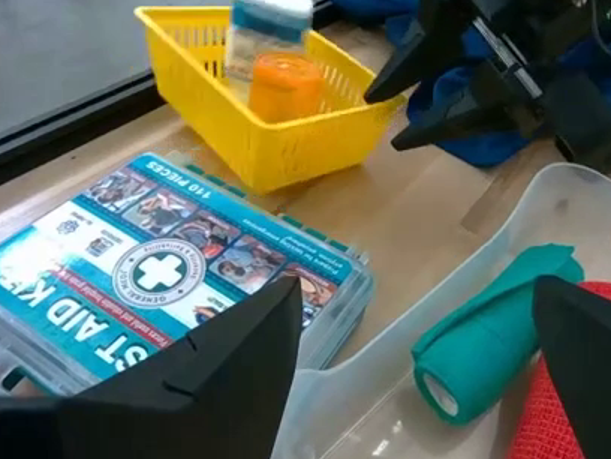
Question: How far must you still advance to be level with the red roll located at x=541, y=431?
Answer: approx. 55 mm

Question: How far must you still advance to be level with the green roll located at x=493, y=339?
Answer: approx. 76 mm

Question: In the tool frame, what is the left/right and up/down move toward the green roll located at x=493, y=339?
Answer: right 38 mm; down 66 mm

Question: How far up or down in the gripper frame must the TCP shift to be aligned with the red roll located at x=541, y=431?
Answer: down 94 mm

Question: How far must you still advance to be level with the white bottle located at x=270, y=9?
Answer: approx. 218 mm

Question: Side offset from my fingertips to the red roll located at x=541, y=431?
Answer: right 55 mm

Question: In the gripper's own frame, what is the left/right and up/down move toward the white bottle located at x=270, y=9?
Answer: left 75 mm; up 69 mm

